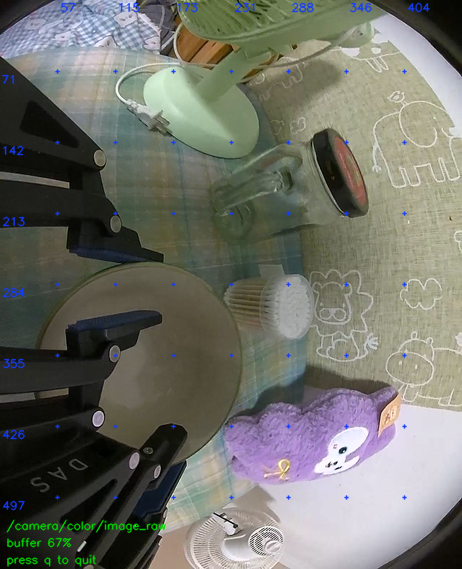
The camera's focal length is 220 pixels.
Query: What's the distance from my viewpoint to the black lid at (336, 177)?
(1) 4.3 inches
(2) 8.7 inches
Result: (1)
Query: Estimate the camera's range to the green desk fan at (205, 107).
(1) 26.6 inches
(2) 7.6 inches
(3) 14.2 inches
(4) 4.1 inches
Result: (2)
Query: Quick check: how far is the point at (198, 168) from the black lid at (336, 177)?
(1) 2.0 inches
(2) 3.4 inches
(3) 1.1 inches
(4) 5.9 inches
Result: (4)
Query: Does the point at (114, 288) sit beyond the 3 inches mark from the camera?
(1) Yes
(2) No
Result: (1)
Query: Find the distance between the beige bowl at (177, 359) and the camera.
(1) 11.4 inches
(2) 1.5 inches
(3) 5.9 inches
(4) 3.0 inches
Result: (3)
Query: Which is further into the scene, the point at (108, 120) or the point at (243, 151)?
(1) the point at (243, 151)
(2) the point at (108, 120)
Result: (1)
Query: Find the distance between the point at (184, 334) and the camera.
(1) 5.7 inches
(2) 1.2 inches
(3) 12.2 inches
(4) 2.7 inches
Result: (1)
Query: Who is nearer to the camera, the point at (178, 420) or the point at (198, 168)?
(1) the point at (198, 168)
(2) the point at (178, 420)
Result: (2)
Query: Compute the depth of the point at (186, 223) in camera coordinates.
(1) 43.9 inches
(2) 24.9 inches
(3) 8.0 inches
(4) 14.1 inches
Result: (3)
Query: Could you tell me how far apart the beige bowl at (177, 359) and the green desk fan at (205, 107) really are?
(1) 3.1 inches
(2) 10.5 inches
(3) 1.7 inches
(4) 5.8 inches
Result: (2)
